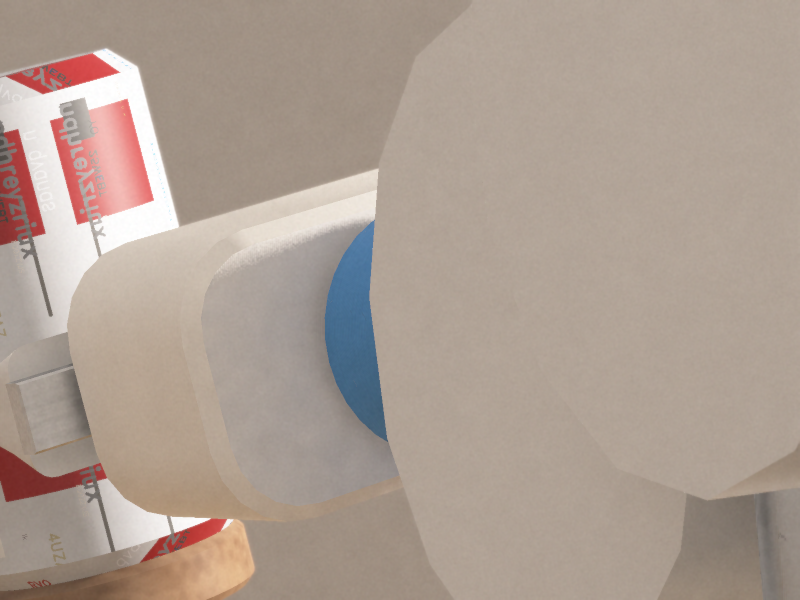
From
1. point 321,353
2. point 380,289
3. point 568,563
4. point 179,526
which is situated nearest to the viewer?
point 568,563

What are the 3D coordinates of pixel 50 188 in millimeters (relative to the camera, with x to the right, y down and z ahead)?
(-80, -25, 839)

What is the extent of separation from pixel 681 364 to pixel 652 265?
14 mm

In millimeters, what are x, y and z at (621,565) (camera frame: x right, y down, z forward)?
(34, 40, 556)

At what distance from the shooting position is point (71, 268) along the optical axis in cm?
84.1

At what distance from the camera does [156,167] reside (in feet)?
2.84

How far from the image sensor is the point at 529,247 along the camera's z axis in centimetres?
52.6

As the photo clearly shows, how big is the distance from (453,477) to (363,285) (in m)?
0.10

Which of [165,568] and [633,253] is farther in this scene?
[165,568]

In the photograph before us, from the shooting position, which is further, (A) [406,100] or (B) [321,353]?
(B) [321,353]

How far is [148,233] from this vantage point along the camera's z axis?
0.85m

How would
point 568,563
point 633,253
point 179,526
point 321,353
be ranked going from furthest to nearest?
point 179,526 → point 321,353 → point 568,563 → point 633,253

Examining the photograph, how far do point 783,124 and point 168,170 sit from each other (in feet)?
11.08

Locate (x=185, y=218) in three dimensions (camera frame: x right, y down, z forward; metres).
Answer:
(-0.224, -0.085, 3.828)

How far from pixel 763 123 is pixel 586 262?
0.173 ft

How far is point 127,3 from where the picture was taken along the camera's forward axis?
3.80 m

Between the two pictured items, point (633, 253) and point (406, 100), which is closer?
point (633, 253)

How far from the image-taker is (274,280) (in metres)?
0.70

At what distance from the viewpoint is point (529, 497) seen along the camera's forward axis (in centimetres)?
58.1

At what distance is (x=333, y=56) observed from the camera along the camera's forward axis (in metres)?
3.77

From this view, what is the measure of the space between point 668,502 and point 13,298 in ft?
1.07

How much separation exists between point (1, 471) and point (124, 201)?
0.225ft

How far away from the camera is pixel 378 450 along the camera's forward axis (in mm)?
714
